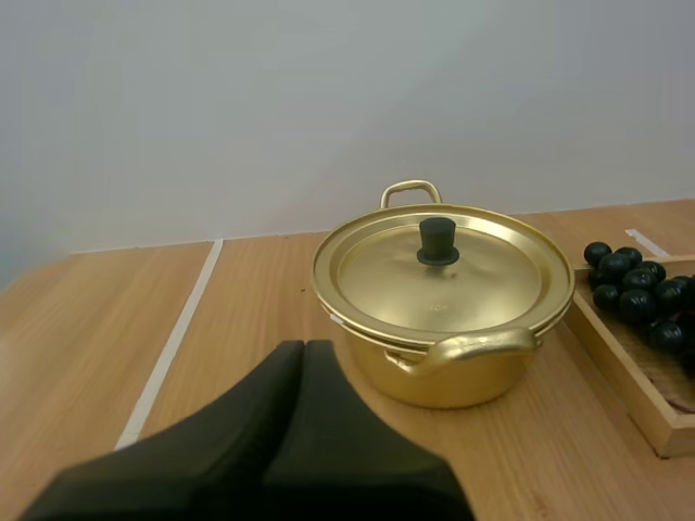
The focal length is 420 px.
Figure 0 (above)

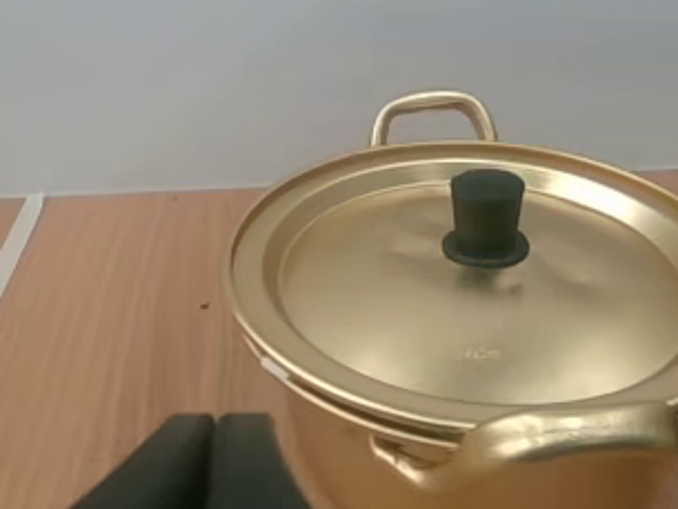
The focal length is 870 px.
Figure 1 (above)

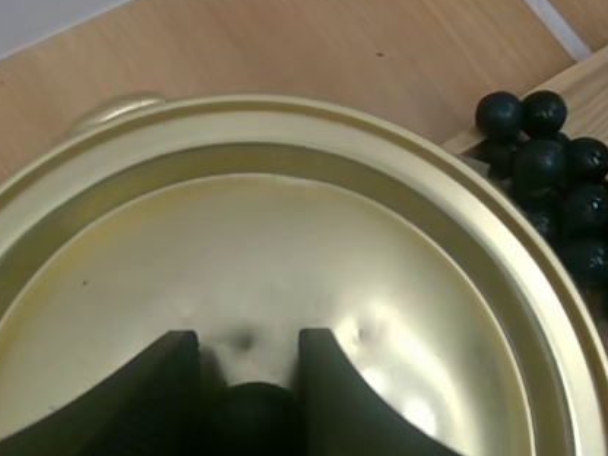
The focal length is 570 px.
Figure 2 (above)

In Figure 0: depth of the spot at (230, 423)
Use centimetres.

7.1 cm

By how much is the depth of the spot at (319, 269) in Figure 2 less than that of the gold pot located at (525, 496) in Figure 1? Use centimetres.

9.3 cm

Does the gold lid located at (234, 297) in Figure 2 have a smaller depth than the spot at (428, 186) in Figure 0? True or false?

True

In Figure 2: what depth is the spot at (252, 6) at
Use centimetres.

28.8 cm

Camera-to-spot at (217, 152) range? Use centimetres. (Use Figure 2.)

14.5 cm

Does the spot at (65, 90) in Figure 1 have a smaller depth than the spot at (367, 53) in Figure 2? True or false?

False

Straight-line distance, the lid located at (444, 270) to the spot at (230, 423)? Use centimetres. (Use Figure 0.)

21.1 cm

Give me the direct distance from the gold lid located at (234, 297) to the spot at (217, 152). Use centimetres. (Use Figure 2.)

3.7 cm

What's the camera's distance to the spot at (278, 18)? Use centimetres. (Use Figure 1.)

44.6 cm

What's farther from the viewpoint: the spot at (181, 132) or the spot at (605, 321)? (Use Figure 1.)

The spot at (181, 132)

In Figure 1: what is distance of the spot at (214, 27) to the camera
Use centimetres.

44.7 cm

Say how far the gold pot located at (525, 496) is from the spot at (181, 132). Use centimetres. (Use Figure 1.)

30.6 cm

